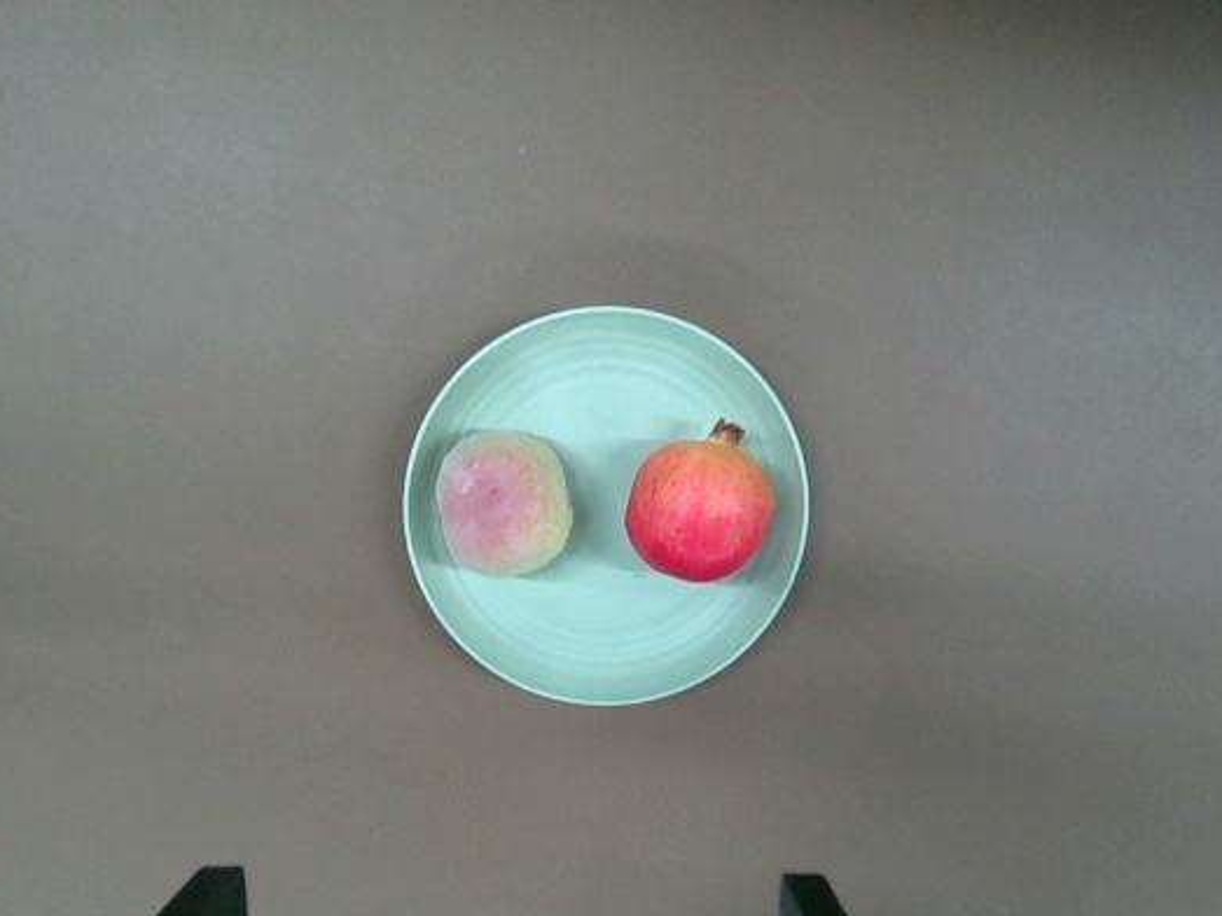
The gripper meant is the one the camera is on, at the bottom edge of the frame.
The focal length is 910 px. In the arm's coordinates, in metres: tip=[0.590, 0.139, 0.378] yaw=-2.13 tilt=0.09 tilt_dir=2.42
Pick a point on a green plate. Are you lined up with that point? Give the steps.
Green plate: pixel (613, 384)
Spot straight below the gripper: (563, 552)
Error right in the picture ≈ 0.028 m
Error up in the picture ≈ 0.088 m
Picture right, in the arm's axes = (cos(yaw), sin(yaw)) = (cos(-2.13), sin(-2.13)) = (-0.531, -0.848)
Picture up, in the arm's axes = (-sin(yaw), cos(yaw)) = (0.848, -0.531)
Move = error right · picture right + error up · picture up = 0.028 · (-0.531, -0.848) + 0.088 · (0.848, -0.531) = (0.060, -0.070) m
New position = tip + move = (0.590, 0.139) + (0.060, -0.070) = (0.650, 0.069) m
Distance to move = √(0.060² + (-0.070)²) = 0.092 m
Lined up (within 0.02 m)? 0.092 ≥ 0.02, so no
